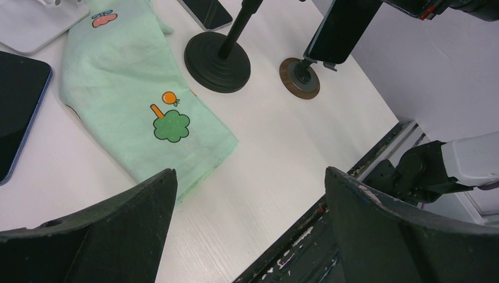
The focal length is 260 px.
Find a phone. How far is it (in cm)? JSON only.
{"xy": [25, 72], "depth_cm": 28.2}
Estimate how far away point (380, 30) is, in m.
0.626
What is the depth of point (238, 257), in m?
0.320
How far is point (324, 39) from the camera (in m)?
0.418
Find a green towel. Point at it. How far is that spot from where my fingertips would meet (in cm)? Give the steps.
Where the fingertips would meet: at (250, 174), depth ≈ 14.9 cm
Green towel: at (144, 116), depth ≈ 32.4 cm
Ahead = object depth - fingertip depth = 32.4 - 14.9 = 17.5 cm
Right of the fingertips ≈ -13.7 cm
Down from the fingertips ≈ -5.2 cm
Straight-line distance = √(ahead² + right² + down²) = √(17.5² + (-13.7)² + (-5.2)²) = 22.8 cm
